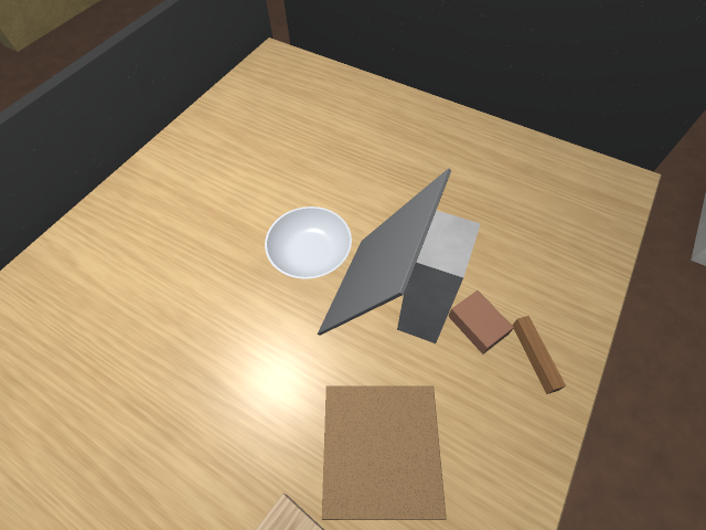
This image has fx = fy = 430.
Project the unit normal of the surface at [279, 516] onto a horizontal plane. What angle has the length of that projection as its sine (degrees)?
0
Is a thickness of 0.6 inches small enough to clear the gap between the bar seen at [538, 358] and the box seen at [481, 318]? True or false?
false
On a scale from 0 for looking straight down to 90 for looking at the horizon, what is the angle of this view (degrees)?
31
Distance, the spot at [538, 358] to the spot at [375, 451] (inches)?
8.9
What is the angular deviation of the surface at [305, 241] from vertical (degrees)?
90
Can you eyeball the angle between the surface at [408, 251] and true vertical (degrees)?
28
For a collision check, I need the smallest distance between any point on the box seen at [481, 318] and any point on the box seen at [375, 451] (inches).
3.4
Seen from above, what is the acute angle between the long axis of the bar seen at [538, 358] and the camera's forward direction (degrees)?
14
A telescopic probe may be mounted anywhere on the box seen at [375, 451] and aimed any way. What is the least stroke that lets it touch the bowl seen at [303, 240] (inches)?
5.8
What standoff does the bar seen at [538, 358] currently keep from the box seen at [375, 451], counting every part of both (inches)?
5.3
